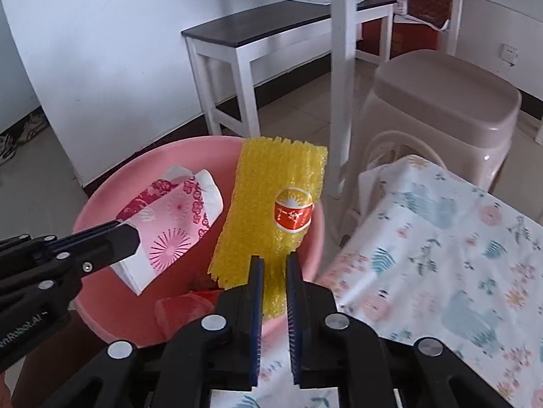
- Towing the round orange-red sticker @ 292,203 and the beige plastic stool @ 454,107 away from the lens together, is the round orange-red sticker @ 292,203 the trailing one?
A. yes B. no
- A
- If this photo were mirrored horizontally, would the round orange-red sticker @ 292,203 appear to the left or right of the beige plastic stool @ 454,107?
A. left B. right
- B
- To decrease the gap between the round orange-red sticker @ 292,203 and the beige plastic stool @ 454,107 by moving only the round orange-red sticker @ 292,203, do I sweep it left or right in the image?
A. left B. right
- B
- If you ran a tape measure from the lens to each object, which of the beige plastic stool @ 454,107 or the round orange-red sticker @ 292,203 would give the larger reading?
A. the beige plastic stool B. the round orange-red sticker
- A
